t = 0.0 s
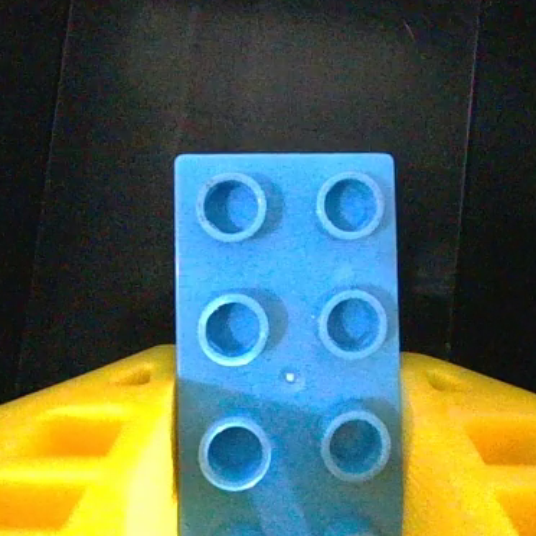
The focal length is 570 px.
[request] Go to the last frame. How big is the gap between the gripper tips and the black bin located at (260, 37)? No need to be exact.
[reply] I'd put it at 0.08 m.
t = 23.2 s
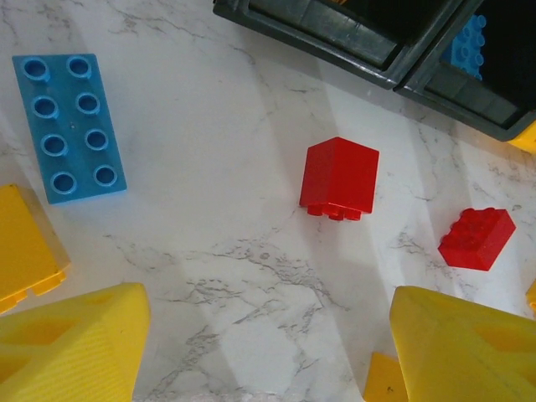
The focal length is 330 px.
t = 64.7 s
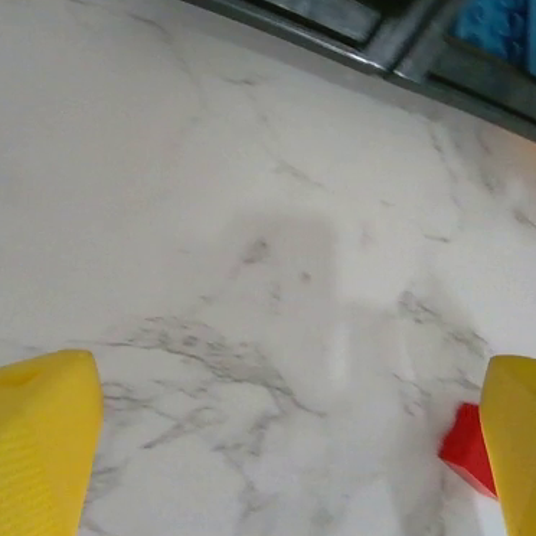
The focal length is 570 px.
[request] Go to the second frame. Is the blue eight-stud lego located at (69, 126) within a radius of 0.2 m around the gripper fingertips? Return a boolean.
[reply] True
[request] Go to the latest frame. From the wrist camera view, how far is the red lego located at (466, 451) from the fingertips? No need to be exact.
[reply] Close to 0.21 m.
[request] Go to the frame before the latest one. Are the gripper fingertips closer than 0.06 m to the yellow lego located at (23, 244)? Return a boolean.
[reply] False
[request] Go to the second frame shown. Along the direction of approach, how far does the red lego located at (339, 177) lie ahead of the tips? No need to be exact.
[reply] Looks like 0.10 m.
